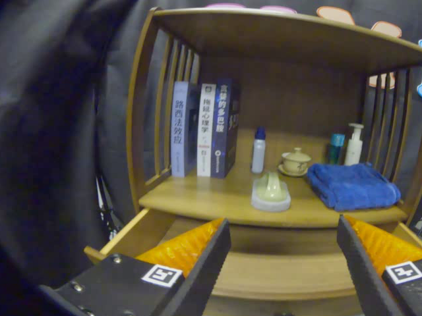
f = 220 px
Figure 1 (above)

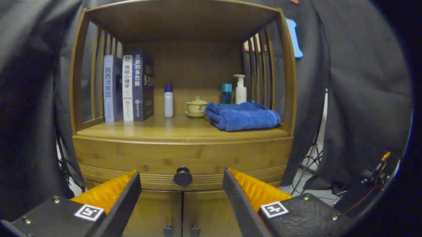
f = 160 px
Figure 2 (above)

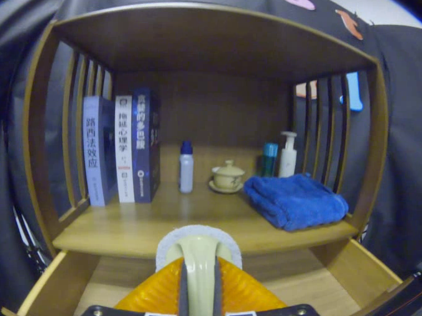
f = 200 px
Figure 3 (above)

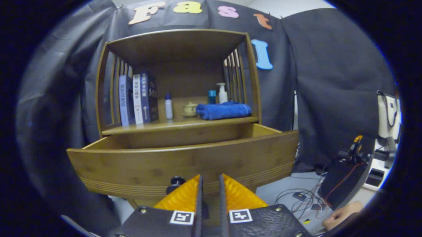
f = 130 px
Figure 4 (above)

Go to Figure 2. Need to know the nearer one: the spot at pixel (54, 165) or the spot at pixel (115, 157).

the spot at pixel (115, 157)

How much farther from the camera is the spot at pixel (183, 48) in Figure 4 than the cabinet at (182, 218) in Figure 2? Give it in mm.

150 millimetres

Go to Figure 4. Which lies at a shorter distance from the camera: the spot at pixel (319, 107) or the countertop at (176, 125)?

the countertop at (176, 125)

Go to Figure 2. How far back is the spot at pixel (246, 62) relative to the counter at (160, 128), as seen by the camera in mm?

274 millimetres

